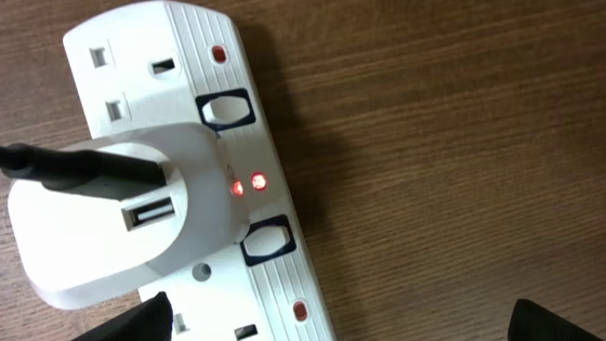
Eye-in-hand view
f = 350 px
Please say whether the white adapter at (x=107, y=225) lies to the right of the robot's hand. no
